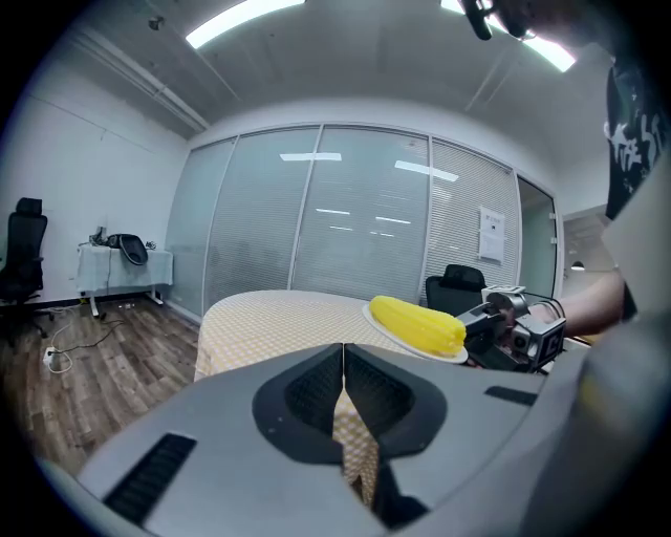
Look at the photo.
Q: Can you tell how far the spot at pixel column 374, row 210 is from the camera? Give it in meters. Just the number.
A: 1.23
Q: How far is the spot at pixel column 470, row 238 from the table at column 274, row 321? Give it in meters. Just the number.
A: 1.55
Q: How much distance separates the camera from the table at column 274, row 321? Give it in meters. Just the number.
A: 0.51
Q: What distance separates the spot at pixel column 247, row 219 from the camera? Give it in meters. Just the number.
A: 1.38
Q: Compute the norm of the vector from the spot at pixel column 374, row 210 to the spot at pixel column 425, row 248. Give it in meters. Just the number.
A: 0.51
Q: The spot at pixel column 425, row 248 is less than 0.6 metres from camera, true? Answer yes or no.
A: No.
